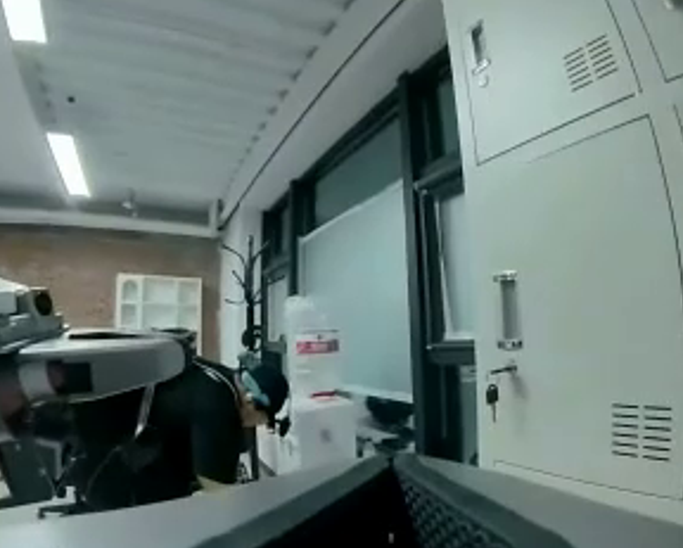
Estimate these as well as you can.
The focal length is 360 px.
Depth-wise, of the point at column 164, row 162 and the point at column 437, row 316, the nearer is the point at column 437, row 316.
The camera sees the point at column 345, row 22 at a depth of 5.8 feet.
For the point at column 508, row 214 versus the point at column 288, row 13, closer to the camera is the point at column 508, row 214.
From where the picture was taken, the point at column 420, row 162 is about 5.7 feet away.
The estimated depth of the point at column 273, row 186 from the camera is 11.1 feet.
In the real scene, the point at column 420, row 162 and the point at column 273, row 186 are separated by 6.5 feet, point to point.
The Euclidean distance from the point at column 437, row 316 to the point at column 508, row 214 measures 3.9 feet.
